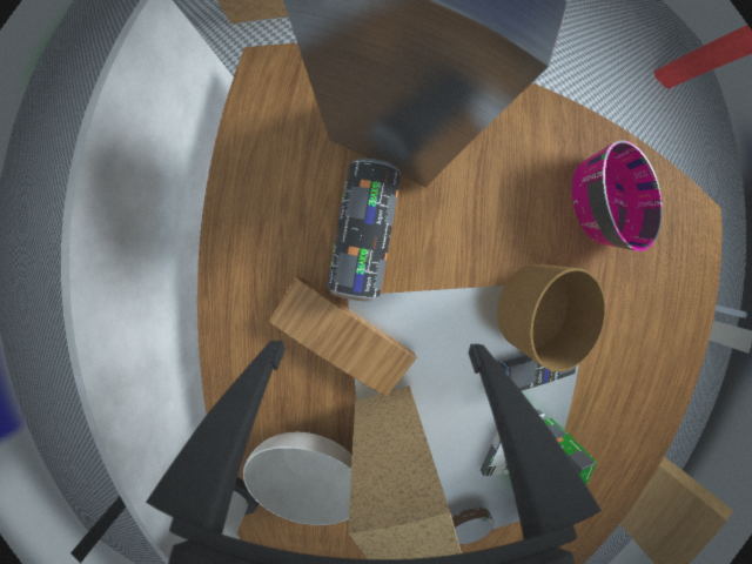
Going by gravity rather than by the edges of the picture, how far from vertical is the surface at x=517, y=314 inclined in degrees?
0
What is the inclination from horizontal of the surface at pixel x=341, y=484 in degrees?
43
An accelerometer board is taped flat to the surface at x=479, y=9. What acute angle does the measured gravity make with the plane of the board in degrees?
90
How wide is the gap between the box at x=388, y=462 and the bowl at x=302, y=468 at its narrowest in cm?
1.4
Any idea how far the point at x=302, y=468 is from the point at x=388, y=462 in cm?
20.3
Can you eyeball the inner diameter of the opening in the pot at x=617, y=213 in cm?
13.9
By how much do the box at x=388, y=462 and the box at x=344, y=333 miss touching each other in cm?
0.5
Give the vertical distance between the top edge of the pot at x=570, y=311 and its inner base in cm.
7.1
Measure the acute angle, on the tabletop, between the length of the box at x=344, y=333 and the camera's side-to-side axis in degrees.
35
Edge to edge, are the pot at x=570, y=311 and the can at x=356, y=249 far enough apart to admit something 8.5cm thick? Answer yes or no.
Yes.
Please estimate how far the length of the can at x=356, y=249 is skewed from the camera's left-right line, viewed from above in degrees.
80
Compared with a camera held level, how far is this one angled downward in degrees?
83
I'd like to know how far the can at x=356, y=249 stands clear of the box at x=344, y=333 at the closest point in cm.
1.0
